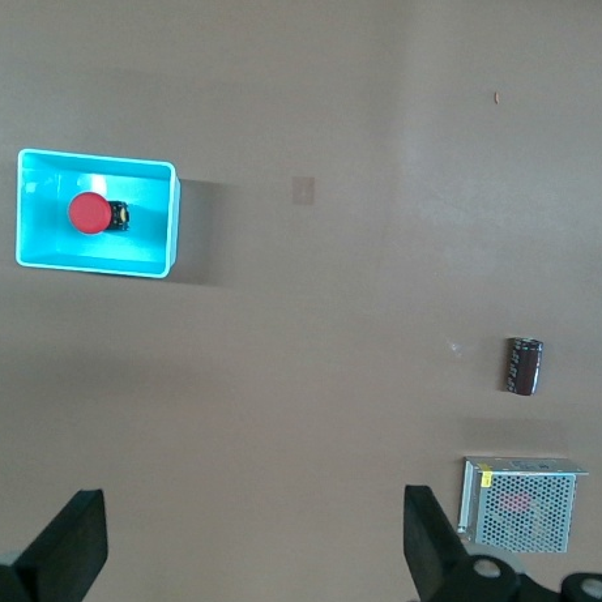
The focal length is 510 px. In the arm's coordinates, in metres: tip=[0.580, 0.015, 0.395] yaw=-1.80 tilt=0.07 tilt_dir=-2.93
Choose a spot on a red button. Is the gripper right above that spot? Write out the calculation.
Red button: pixel (88, 212)
Spot straight below the gripper: (270, 311)
Error right in the picture: about -0.164 m
Error up in the picture: about 0.110 m
Picture right, in the arm's axes = (cos(yaw), sin(yaw)) = (cos(-1.80), sin(-1.80)) = (-0.227, -0.974)
Picture up, in the arm's axes = (-sin(yaw), cos(yaw)) = (0.974, -0.227)
Move = error right * picture right + error up * picture up = -0.164 * (-0.227, -0.974) + 0.110 * (0.974, -0.227) = (0.144, 0.135) m
New position = tip + move = (0.580, 0.015) + (0.144, 0.135) = (0.724, 0.150) m
Distance to move = sqrt(0.144^2 + 0.135^2) = 0.197 m
Lined up (within 0.02 m)? 0.197 >= 0.02, so no
